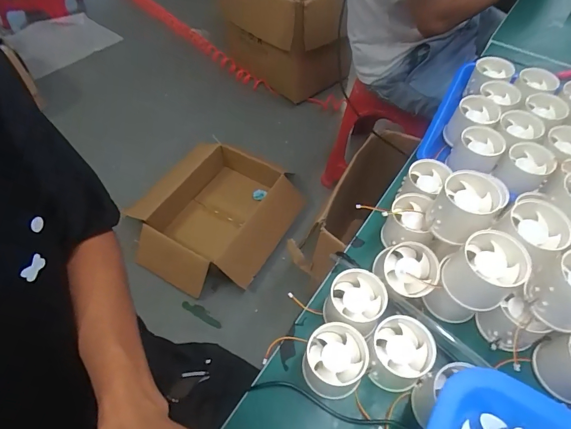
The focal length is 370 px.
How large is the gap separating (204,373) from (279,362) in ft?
0.67

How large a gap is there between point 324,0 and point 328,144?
1.897 feet

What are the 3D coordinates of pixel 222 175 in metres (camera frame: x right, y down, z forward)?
(-0.245, -0.150, 1.439)

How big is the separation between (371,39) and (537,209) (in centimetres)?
70.4

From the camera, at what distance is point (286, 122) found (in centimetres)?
180.2

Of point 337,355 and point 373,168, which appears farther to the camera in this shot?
point 373,168

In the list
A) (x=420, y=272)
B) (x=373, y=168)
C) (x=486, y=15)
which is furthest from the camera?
(x=486, y=15)

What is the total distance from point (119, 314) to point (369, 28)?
2.768 feet

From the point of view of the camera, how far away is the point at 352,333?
326 millimetres

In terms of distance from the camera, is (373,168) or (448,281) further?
(373,168)

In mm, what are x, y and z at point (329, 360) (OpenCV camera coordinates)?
(38, 126, 320)

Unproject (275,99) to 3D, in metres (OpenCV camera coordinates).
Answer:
(-0.046, -0.534, 1.734)

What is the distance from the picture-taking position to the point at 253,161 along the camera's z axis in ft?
4.31

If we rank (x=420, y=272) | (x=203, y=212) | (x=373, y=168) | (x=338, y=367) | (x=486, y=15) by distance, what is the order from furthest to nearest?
(x=203, y=212), (x=486, y=15), (x=373, y=168), (x=420, y=272), (x=338, y=367)

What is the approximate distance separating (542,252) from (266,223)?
0.97m

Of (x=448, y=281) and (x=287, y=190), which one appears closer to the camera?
(x=448, y=281)

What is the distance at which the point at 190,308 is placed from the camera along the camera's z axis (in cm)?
113.1

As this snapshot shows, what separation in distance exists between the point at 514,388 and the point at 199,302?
987 millimetres

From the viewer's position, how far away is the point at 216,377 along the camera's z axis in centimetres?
51.1

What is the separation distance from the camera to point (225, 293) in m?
1.16

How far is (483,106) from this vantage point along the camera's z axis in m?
0.48

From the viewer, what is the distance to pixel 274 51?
1.50 metres

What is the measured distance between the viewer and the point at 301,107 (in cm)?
168.5
